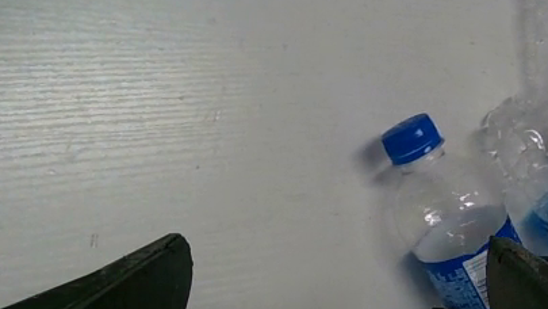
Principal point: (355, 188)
<question>What are the components, in mm, of the vector that starts at the fingertips and ends at the bottle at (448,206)? Use camera axes x forward, y left, z up.</question>
<answer>(153, -58, 6)</answer>
